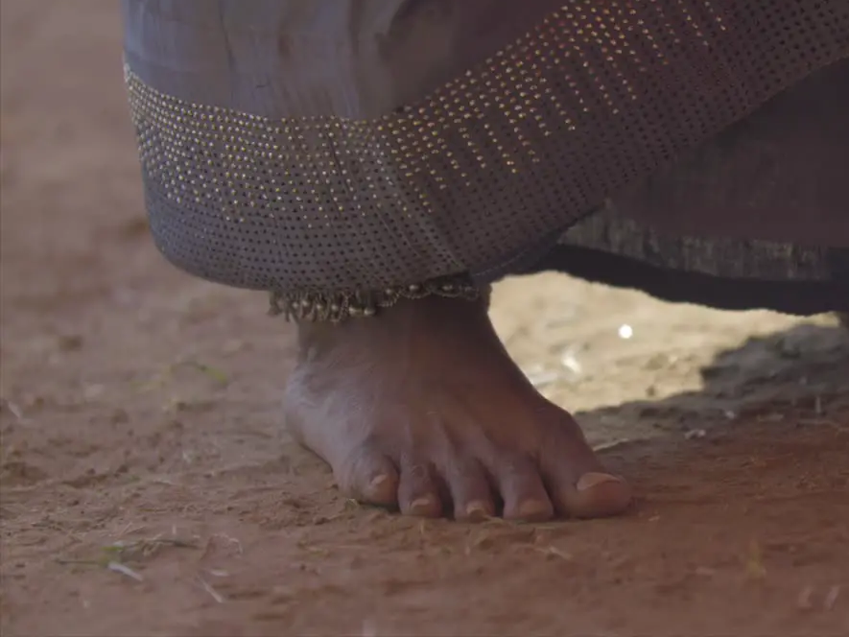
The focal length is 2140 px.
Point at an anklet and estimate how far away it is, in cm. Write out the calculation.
Pixel: (367, 299)
Opposite edges: (269, 309), (487, 287)
Size in the image = √((487 - 269)² + (309 - 287)²) = 219 px
Actual size ≈ 7.7 cm
Depth = focal length · actual size / size in the image = 2140 · 7.7 / 219 = 75.2 cm
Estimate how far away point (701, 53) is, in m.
0.68
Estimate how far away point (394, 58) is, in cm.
65.7
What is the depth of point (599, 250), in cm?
82.4
